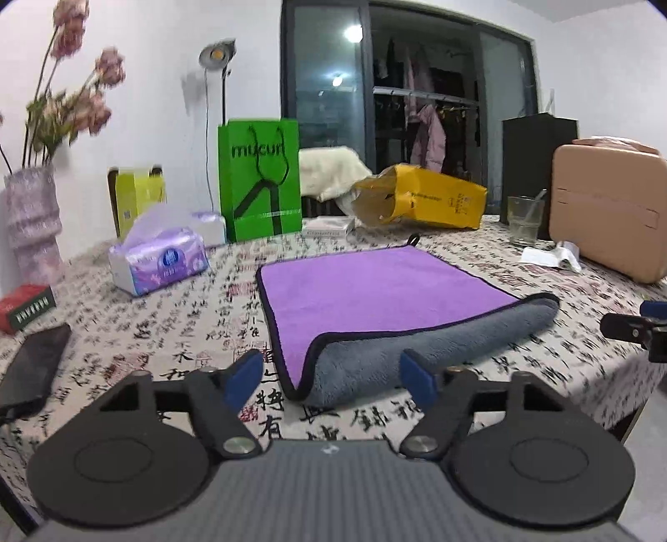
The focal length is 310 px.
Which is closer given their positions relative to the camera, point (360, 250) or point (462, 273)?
point (462, 273)

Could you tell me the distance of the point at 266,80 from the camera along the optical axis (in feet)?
5.934

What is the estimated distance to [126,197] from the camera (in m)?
0.527

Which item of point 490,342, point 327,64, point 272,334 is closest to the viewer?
point 490,342

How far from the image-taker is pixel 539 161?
615 millimetres

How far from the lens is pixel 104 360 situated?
238 mm

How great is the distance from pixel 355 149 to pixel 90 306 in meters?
2.201

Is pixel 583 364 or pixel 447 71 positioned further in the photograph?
pixel 447 71

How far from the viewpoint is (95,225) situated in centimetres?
76.2

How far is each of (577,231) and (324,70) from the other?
2160 millimetres

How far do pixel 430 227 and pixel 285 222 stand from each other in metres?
0.363

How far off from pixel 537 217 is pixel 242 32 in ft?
7.192

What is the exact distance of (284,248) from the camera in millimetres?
605

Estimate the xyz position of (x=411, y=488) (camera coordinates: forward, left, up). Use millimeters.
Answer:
(46, -14, -38)

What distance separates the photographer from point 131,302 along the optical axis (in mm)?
367

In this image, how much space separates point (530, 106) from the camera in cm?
219.0

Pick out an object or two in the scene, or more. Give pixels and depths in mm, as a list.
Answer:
- purple towel [375,288]: 393 mm
- tissue pack [158,261]: 396 mm
- grey side shows [445,345]: 236 mm

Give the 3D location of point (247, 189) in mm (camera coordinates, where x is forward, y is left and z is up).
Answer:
(645, 183, 192)
